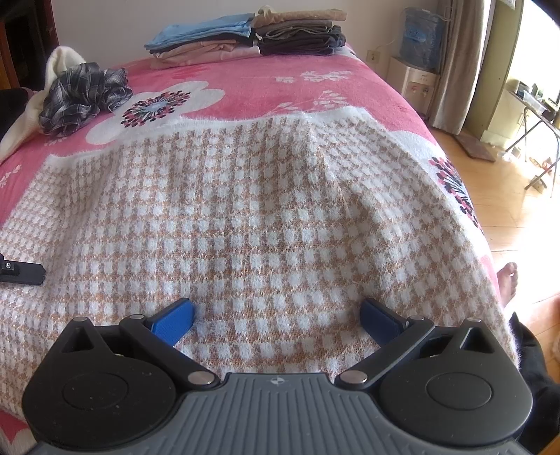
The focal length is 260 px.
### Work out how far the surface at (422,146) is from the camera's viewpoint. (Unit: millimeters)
Somewhere near 286 millimeters.

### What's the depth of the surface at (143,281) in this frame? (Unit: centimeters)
That's 13.9 centimeters.

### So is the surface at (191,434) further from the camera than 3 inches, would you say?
nope

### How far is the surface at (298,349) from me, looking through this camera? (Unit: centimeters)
The camera is 13.1 centimeters from the surface at (298,349).

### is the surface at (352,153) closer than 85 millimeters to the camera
nope

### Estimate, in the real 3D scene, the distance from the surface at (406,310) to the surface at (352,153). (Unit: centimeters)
About 12.6 centimeters, straight-line.

